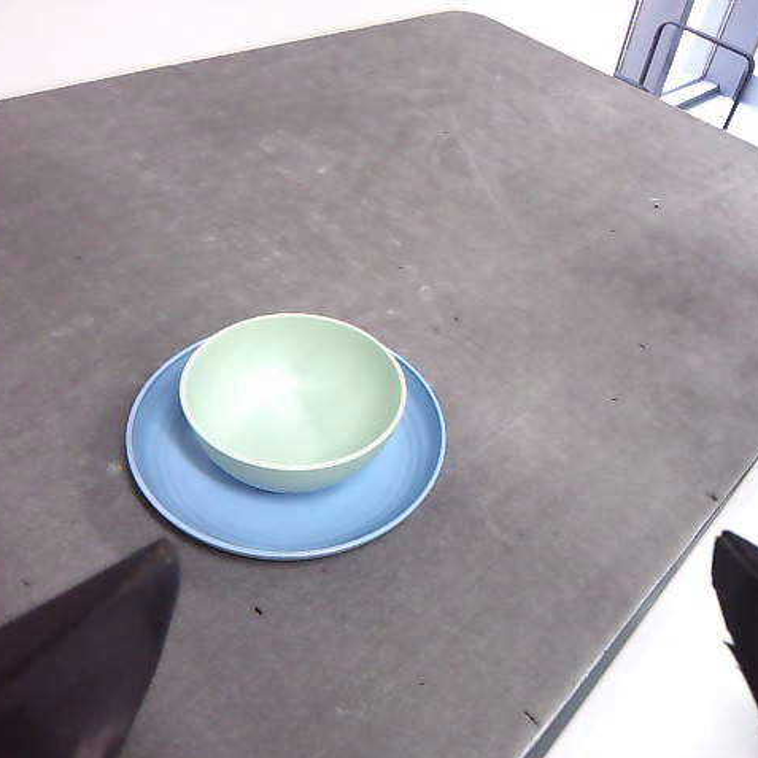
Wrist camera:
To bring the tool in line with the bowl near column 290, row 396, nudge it left.
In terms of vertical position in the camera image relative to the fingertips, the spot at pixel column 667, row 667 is further down.
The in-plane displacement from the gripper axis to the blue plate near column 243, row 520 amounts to 12.6 centimeters to the left and 16.2 centimeters down.
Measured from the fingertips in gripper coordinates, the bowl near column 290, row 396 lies 11.4 centimeters to the left, 11.8 centimeters down and 37.2 centimeters forward.
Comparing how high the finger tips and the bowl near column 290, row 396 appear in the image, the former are lower.
